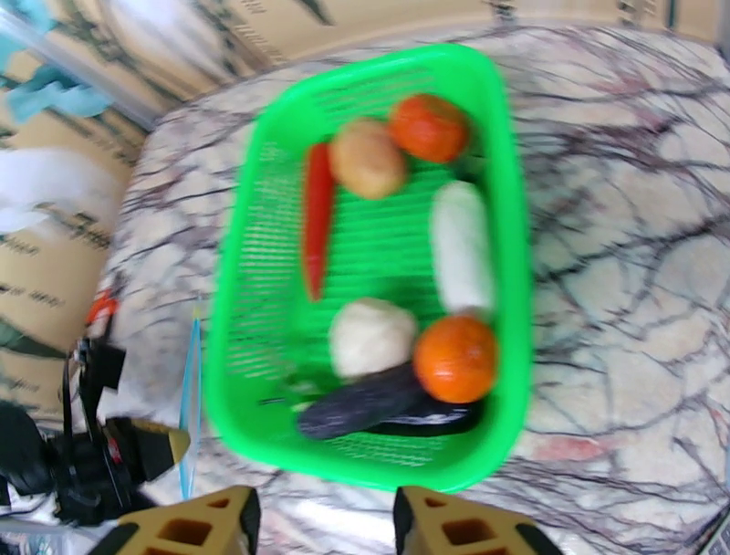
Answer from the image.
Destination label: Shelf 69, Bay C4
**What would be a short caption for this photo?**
Produce in a plastic basket

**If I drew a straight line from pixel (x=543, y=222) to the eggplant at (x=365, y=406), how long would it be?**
0.217m

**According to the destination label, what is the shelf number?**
The shelf number is 69.

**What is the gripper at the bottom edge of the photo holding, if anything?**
Nothing

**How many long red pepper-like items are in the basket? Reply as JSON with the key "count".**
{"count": 1}

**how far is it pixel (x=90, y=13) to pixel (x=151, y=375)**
0.654m

